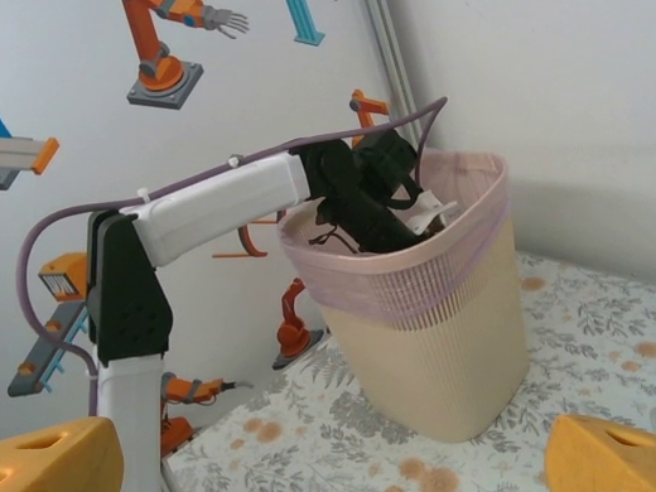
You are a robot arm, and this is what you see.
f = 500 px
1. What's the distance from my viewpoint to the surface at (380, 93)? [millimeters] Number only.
967
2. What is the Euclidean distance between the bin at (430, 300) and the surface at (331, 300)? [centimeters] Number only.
12.8
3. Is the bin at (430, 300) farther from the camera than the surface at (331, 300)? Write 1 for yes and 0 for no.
0
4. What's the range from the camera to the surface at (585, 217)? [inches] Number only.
32.9
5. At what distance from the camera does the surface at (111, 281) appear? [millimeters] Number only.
417
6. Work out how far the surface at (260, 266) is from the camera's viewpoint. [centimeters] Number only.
90.1
